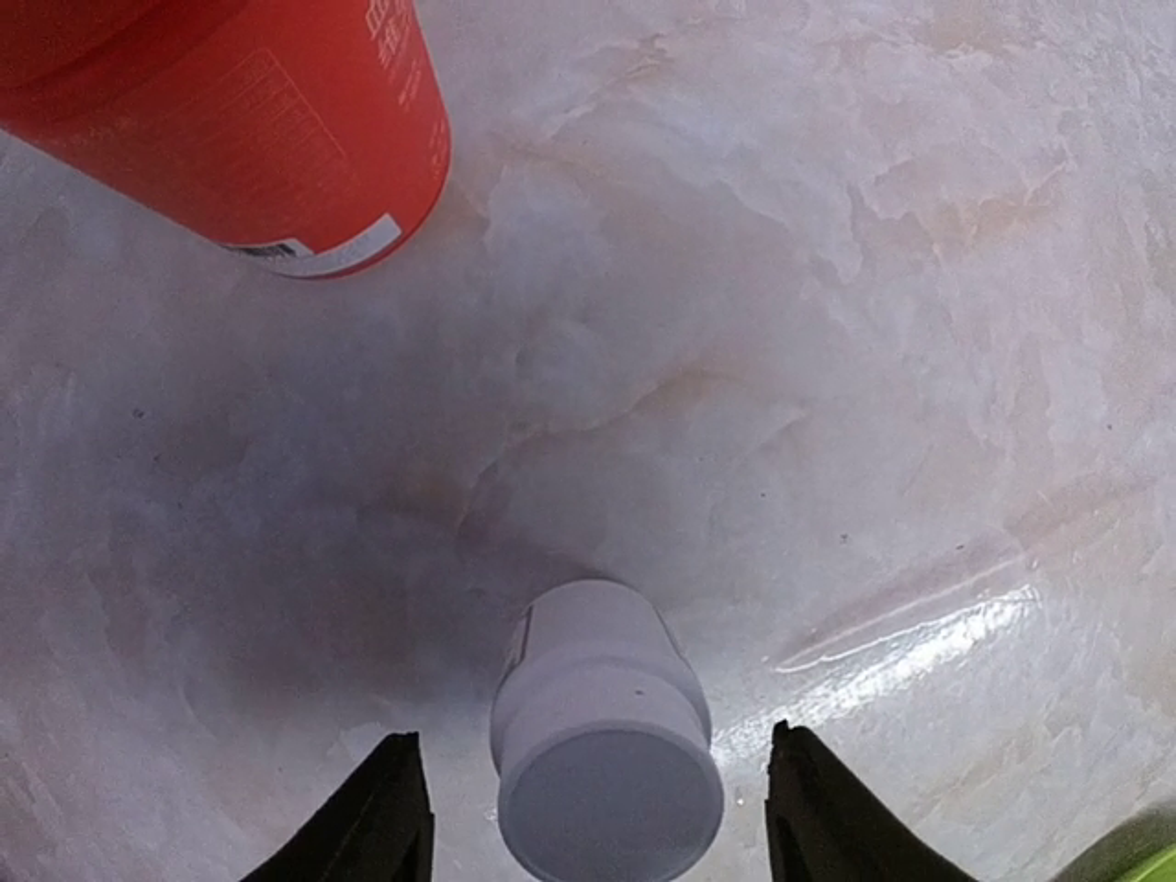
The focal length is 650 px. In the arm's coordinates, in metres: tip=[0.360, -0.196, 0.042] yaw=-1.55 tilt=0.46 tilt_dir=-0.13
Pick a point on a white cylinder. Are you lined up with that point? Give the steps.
White cylinder: at (610, 791)
Spot straight below the gripper: (597, 763)
Gap right in the image ~ -0.001 m
Gap up in the image ~ 0.010 m, ignoring height (the point only appears below the landing spot because of the viewpoint)
Image right, in the arm's axes = (cos(yaw), sin(yaw)) = (cos(-1.55), sin(-1.55)) = (0.021, -1.000)
Image up, in the arm's axes = (-sin(yaw), cos(yaw)) = (1.000, 0.021)
Move = gap right * image right + gap up * image up = -0.001 * (0.021, -1.000) + 0.010 * (1.000, 0.021) = (0.010, 0.001) m
Target = tip + move = (0.360, -0.196) + (0.010, 0.001) = (0.370, -0.195) m
Length of the move = sqrt(0.010**2 + 0.001**2) = 0.010 m
Lined up (within 0.02 m)? 0.010 < 0.02, so yes
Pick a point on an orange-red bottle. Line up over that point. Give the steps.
Orange-red bottle: at (280, 127)
Spot straight below the gripper: (597, 763)
Gap right in the image ~ -0.037 m
Gap up in the image ~ 0.088 m
Image right, in the arm's axes = (cos(yaw), sin(yaw)) = (cos(-1.55), sin(-1.55)) = (0.021, -1.000)
Image up, in the arm's axes = (-sin(yaw), cos(yaw)) = (1.000, 0.021)
Move = gap right * image right + gap up * image up = -0.037 * (0.021, -1.000) + 0.088 * (1.000, 0.021) = (0.087, 0.039) m
Target = tip + move = (0.360, -0.196) + (0.087, 0.039) = (0.447, -0.157) m
Length of the move = sqrt(0.087**2 + 0.039**2) = 0.095 m
Lined up before moving (within 0.02 m)? 0.095 >= 0.02, so no
